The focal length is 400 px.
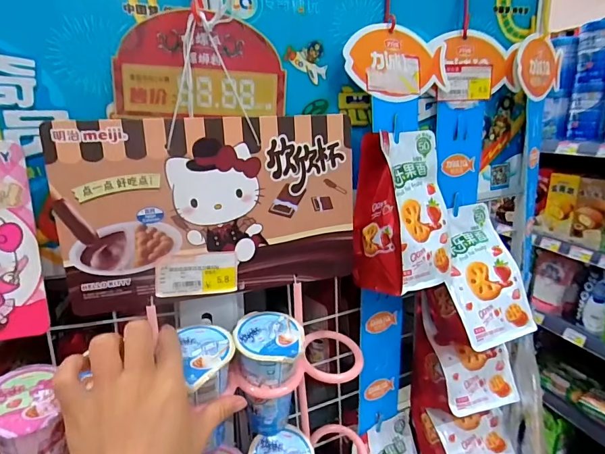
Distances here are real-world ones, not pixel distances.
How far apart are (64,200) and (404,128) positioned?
31.2 centimetres

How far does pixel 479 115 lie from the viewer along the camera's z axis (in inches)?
17.56

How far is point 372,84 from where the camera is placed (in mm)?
377

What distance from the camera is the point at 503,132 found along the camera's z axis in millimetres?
487

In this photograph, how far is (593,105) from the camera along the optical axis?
124.8 centimetres

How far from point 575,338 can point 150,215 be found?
5.014 ft

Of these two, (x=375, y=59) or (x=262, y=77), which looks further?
(x=375, y=59)

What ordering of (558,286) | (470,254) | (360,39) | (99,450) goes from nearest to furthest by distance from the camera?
(99,450)
(360,39)
(470,254)
(558,286)

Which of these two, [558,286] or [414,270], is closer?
[414,270]

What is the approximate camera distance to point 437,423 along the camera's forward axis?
47.7 centimetres

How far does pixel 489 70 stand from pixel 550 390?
58.97 inches

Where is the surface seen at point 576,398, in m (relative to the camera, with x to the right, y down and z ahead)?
(0.957, 0.597, 1.383)

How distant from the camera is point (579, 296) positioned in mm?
1408

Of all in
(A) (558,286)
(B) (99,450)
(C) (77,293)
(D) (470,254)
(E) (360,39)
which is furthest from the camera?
(A) (558,286)

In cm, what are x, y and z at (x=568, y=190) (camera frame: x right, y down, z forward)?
(91.7, -12.5, 136.9)

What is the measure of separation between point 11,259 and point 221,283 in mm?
163

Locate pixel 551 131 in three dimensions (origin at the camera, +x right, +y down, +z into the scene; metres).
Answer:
(0.873, -0.335, 1.391)

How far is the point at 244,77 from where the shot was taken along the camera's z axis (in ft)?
1.083

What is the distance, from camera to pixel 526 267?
0.531 metres

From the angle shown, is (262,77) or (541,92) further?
(541,92)

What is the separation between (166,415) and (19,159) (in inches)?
8.64

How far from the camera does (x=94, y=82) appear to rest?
31.5cm

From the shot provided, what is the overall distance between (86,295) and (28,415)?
98mm
